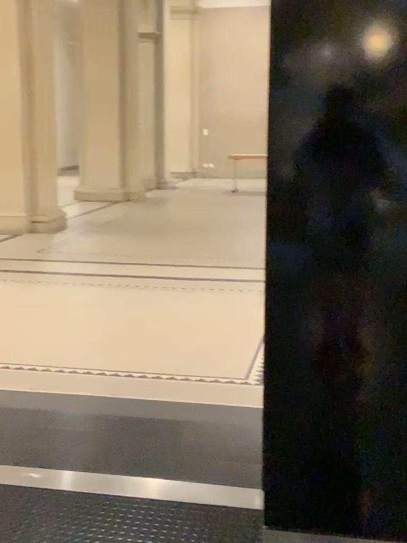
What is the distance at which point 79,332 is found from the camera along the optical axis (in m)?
4.84

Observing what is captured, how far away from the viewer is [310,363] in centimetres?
251

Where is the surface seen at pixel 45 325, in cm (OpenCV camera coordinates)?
(-96, 33, 490)

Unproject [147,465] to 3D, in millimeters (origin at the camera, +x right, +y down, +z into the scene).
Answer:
(-222, 771, 3223)

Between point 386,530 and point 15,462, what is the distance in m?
1.48

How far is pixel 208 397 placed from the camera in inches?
161

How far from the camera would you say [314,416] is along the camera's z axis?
8.34ft

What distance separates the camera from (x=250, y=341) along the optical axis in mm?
4830

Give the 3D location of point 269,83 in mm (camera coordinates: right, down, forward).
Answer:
(194, -557, 2375)

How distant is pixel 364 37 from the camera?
7.56ft

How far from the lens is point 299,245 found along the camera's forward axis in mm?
2432

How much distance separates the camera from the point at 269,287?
8.11 ft

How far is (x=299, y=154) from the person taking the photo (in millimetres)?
2385
